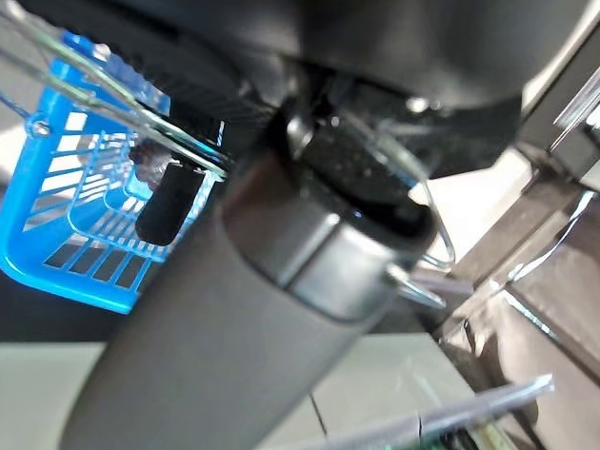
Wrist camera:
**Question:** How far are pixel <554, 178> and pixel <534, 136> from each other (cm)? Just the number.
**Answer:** 38.8

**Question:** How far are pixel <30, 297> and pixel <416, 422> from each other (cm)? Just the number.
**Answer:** 78.3

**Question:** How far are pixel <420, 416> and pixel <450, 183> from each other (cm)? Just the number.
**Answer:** 77.0

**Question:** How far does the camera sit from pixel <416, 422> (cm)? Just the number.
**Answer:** 54.6

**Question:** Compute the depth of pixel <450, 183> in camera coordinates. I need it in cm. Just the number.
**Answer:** 102.9

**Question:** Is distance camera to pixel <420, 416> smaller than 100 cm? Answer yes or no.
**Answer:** yes

